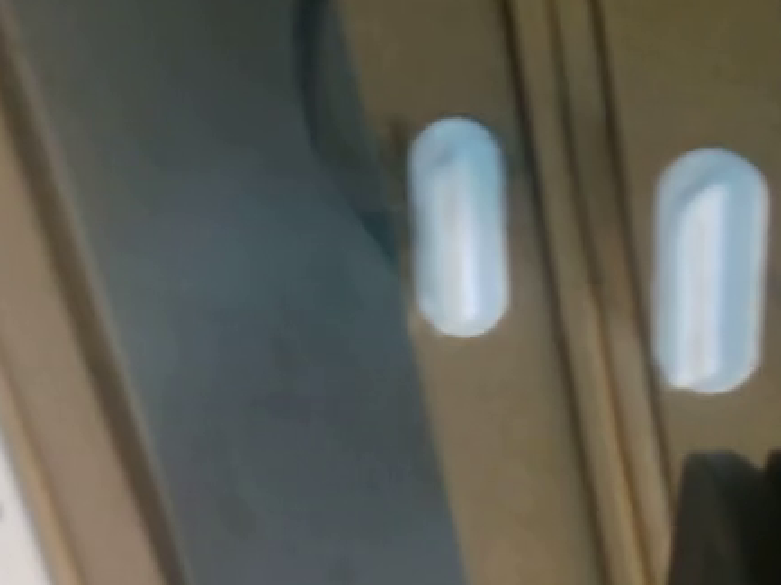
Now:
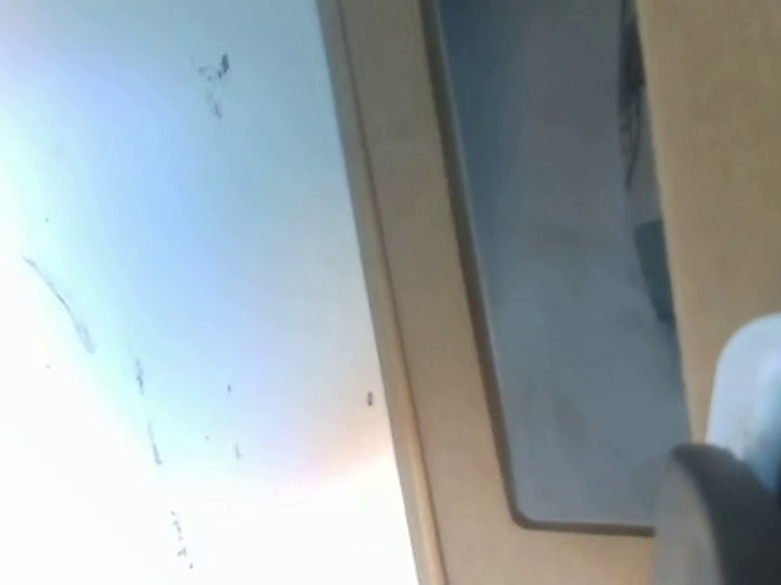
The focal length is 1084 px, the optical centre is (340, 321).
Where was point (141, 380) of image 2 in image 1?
out of view
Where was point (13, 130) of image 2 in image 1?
out of view
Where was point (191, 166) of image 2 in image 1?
out of view
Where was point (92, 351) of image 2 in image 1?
out of view
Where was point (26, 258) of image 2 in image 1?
out of view
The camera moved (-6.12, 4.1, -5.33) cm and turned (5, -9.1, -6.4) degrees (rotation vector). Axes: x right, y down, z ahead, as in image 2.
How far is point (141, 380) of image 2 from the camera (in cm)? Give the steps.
Same point in image 1: out of view, so can't triangulate
Depth ≈ 22.7 cm
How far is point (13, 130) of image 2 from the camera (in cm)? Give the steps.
Same point in image 1: out of view, so can't triangulate
Depth ≈ 20.4 cm
